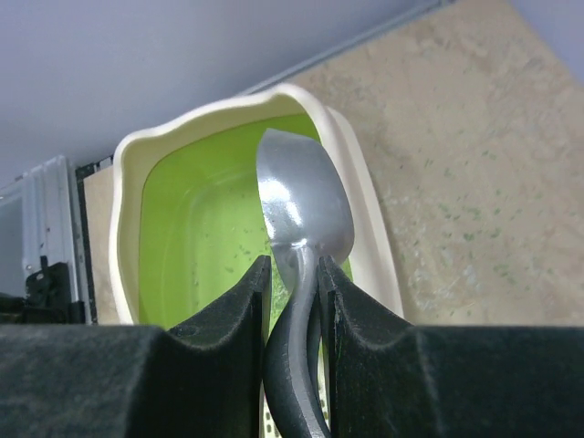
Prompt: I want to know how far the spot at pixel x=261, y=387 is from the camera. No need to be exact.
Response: 11 centimeters

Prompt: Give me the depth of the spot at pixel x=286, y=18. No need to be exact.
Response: 53 centimeters

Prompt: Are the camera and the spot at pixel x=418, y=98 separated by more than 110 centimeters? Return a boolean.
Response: False

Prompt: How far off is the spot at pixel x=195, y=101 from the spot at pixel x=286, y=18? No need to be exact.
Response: 20 centimeters

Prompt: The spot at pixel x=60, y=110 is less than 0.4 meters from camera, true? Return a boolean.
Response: False

